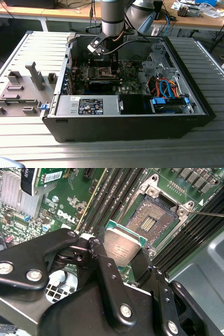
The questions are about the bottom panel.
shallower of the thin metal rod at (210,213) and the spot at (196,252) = thin metal rod at (210,213)
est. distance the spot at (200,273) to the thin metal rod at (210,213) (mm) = 86
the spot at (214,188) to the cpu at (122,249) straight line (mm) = 129
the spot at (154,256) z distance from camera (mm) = 214
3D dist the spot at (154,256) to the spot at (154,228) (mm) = 49
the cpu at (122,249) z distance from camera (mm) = 147
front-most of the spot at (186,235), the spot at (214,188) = spot at (214,188)
